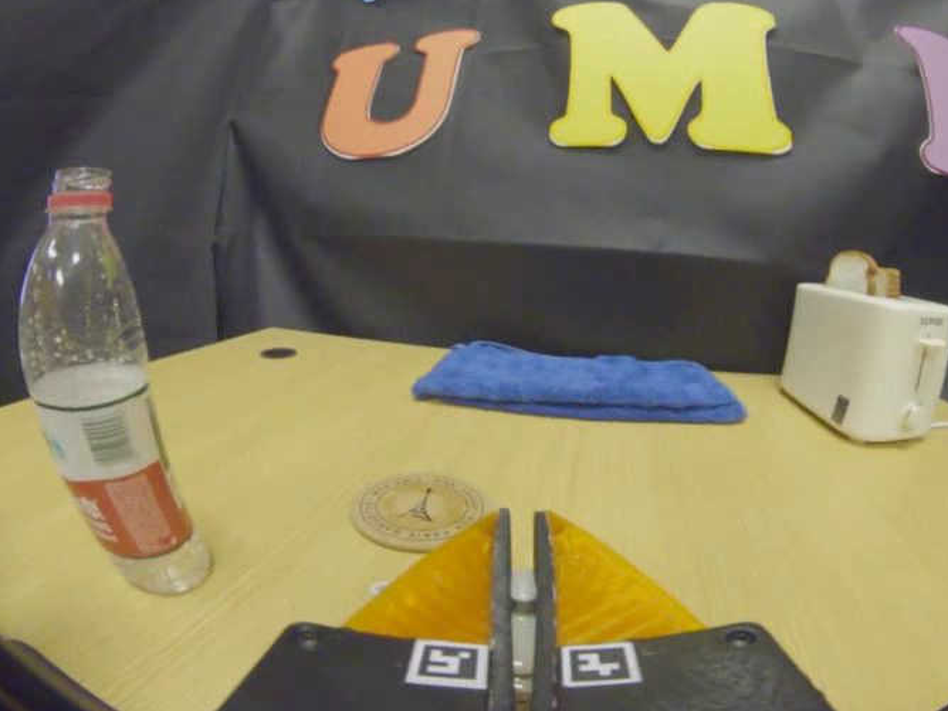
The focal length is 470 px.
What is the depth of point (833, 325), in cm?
43.0
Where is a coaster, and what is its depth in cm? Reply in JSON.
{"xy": [412, 508], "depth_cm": 28.9}
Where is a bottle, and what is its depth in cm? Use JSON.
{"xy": [141, 515], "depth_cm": 15.2}
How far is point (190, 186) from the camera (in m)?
0.74
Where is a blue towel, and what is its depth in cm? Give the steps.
Location: (613, 388)
Edge pixels: (430, 370), (737, 399)
Apparent size = √((737 − 430)² + (399 − 370)²) = 308 px
Actual size ≈ 36.8 cm
Depth = focal length × actual size / apparent size = 470 × 36.8 / 308 = 56.2 cm
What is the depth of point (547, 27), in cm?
57.6
